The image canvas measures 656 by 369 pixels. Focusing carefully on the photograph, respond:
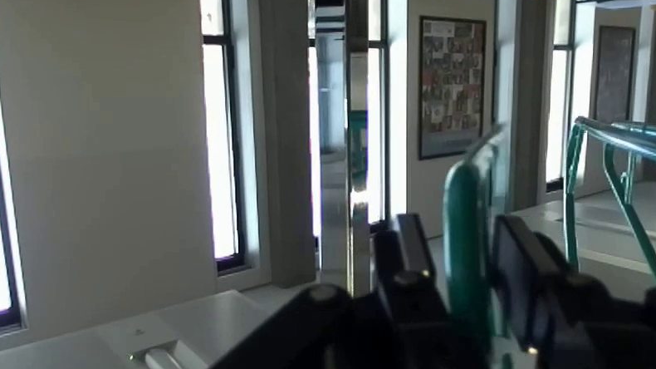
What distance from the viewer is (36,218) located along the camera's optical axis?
3216 millimetres

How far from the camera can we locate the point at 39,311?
332.0cm

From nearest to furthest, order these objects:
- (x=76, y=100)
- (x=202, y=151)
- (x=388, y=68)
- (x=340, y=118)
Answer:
1. (x=340, y=118)
2. (x=76, y=100)
3. (x=202, y=151)
4. (x=388, y=68)

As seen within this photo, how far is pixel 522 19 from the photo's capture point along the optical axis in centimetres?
535.9

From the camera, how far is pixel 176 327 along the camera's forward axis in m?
2.458

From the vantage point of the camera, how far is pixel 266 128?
3.944 m

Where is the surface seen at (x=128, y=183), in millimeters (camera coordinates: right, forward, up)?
(-1202, 3465, 8)

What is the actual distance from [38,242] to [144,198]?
62.6cm

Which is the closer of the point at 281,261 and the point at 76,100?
the point at 76,100

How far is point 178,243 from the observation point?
3.731 metres

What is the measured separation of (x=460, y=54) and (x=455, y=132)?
2.331 ft

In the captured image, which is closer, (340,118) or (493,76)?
(340,118)

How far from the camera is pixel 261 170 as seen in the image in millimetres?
3984

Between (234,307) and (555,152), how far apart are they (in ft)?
15.380

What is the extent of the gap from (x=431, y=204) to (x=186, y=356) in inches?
135.24

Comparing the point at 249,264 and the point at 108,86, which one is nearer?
the point at 108,86

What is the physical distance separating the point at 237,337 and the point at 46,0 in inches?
81.06

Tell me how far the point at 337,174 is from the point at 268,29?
364.8 cm

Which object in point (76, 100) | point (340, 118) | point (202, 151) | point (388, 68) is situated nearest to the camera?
point (340, 118)

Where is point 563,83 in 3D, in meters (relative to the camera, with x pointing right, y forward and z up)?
(2.548, 6.072, 1.092)

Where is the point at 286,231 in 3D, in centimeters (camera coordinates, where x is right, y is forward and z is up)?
(-30.6, 420.8, -34.6)

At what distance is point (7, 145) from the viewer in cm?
306.8

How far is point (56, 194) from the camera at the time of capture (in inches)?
127.74
